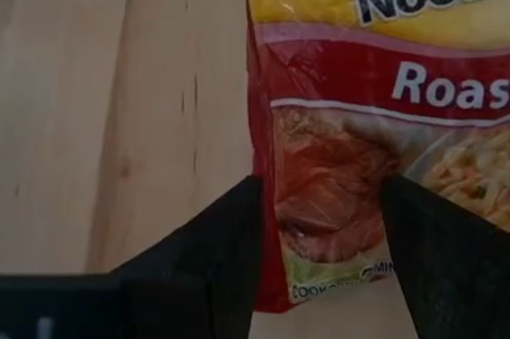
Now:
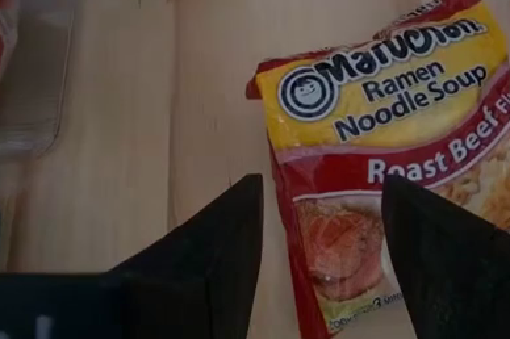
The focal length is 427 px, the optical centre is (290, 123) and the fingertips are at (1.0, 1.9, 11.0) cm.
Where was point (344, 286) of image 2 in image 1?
[326, 242]
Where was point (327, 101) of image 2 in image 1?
out of view
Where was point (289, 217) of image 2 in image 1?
[262, 129]
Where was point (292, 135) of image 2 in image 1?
[283, 0]
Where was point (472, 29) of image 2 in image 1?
out of view
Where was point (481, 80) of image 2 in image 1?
out of view
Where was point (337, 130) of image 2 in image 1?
[358, 3]
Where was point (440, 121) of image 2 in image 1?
out of view
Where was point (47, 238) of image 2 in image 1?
out of view
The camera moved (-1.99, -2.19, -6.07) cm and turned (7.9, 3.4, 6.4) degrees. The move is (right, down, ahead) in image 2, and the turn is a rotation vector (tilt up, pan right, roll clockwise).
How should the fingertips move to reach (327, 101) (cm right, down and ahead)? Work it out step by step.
In image 1: out of view, so can't triangulate
Estimated depth ≈ 16.7 cm
Right of the camera = (x - centre x) × depth / focal length = (327 - 290) × 16.7 / 427 = 1.4 cm
Down from the camera = (y - centre y) × depth / focal length = (101 - 123) × 16.7 / 427 = -0.9 cm
Offset = (right, down, depth) - fingertips = (1.4, -0.9, 16.7) - (1.0, 1.9, 11.0) = (0.4, -2.8, 5.7) cm
Between the fingers? no
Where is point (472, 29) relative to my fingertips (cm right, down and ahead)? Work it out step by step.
In image 1: out of view, so can't triangulate
Estimated depth ≈ 18.9 cm
Right of the camera = (x - centre x) × depth / focal length = (472 - 290) × 18.9 / 427 = 8.1 cm
Down from the camera = (y - centre y) × depth / focal length = (29 - 123) × 18.9 / 427 = -4.2 cm
Offset = (right, down, depth) - fingertips = (8.1, -4.2, 18.9) - (1.0, 1.9, 11.0) = (7.1, -6.1, 7.9) cm
Between the fingers? no
